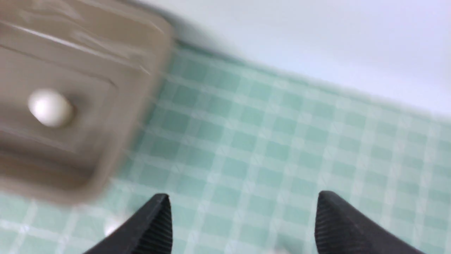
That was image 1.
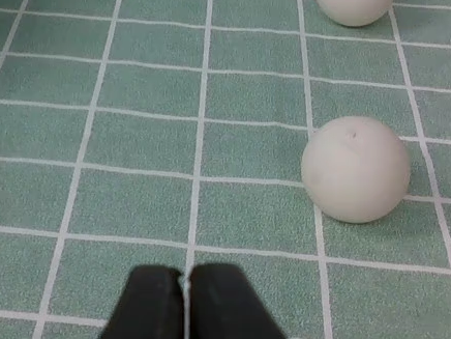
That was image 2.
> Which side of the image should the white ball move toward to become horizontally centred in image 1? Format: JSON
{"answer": "right"}
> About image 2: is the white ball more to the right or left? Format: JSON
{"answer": "right"}
